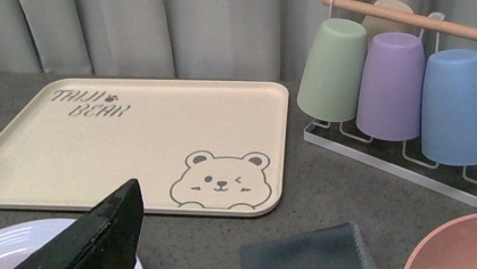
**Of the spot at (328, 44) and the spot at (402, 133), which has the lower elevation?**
spot at (402, 133)

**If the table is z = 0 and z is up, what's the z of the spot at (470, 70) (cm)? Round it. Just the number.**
16

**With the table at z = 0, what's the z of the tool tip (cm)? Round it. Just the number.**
29

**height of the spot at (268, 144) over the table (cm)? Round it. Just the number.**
0

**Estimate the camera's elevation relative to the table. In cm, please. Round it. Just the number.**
36

